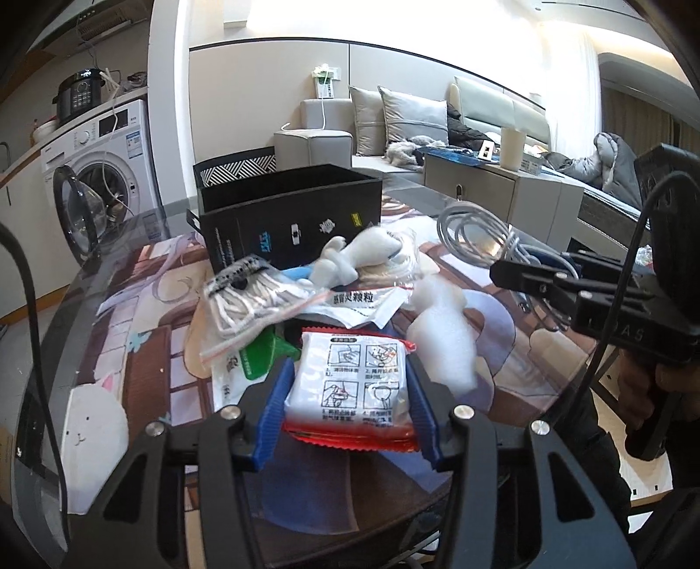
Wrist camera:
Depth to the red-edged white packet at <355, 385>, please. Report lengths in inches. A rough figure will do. approximately 4 inches
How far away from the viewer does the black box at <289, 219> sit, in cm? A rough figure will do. approximately 22 centimetres
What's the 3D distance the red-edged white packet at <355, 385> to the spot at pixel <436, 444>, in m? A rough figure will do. approximately 0.05 metres
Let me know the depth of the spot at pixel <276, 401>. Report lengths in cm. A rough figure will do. approximately 9 centimetres
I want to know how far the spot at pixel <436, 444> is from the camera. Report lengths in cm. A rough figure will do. approximately 7 centimetres
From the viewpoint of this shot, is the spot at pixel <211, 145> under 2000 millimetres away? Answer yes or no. yes
